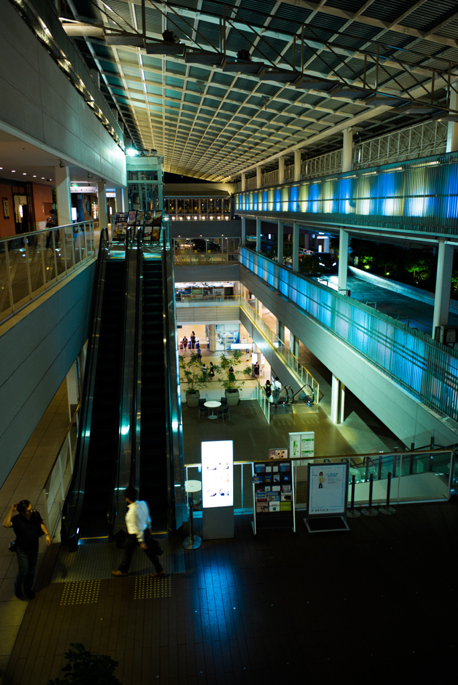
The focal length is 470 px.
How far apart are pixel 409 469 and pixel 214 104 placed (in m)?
16.8

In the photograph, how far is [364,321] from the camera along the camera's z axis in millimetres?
10500

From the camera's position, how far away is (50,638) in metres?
5.25

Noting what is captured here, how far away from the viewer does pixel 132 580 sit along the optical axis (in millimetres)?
6156

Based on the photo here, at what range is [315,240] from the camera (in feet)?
135

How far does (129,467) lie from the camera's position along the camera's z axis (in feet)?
26.0

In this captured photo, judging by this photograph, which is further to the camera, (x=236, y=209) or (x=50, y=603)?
(x=236, y=209)

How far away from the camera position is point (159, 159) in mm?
32094

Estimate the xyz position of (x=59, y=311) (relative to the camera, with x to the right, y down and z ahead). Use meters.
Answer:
(-3.06, -0.56, 8.58)

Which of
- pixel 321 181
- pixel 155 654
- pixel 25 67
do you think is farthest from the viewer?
pixel 321 181

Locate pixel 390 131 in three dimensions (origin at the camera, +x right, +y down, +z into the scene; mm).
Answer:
(5639, -7397, 16609)

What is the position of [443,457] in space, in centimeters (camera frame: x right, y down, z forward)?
(323, 173, 714)

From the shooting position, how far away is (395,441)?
13.7 metres

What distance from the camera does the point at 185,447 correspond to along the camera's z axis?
13.7 metres

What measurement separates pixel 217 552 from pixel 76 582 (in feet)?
6.14

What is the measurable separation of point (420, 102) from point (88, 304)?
8886 millimetres

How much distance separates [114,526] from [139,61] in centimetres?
1527

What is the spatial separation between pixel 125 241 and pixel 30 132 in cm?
814

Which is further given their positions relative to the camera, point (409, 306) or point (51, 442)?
point (409, 306)

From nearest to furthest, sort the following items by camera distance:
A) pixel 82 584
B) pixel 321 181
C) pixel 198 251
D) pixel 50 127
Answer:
pixel 82 584 → pixel 50 127 → pixel 321 181 → pixel 198 251

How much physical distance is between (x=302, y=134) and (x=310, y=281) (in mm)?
7929

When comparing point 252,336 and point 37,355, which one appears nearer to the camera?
point 37,355

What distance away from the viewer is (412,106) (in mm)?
10242
